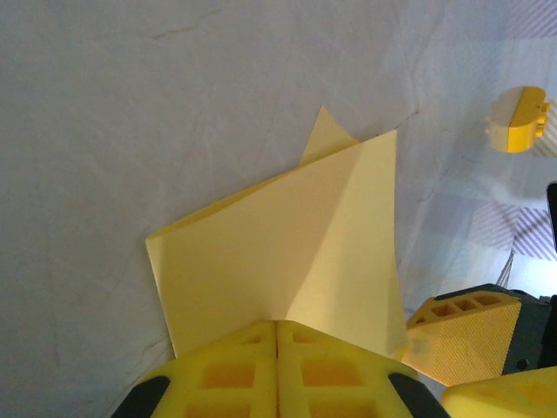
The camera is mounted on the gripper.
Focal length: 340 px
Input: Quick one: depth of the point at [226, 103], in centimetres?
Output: 6.9
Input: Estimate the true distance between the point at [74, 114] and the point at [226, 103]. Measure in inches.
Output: 1.1
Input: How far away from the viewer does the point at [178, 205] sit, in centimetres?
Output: 6.6
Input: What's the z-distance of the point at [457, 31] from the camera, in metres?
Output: 0.161
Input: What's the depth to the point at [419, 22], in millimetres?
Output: 128
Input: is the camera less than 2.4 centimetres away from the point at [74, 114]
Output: No
